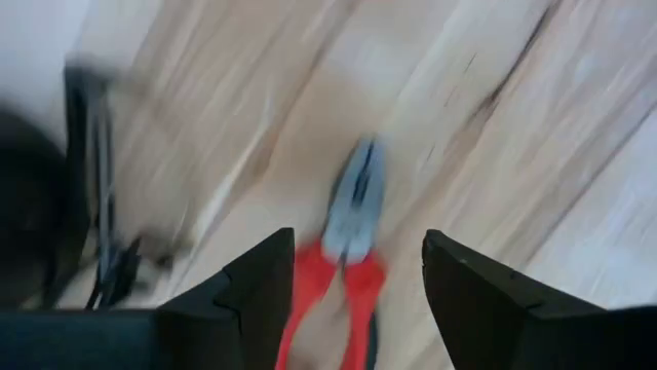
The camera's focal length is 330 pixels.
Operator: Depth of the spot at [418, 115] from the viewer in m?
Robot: around 0.156 m
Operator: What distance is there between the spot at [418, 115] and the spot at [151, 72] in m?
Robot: around 0.124 m
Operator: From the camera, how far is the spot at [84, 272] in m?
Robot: around 0.165 m
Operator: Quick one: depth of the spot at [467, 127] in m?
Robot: around 0.158 m
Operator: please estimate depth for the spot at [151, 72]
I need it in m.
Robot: around 0.150 m
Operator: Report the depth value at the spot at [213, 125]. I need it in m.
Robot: around 0.155 m
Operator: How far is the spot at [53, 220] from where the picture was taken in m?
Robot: around 0.150 m
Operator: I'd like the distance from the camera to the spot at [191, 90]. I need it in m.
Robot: around 0.152 m
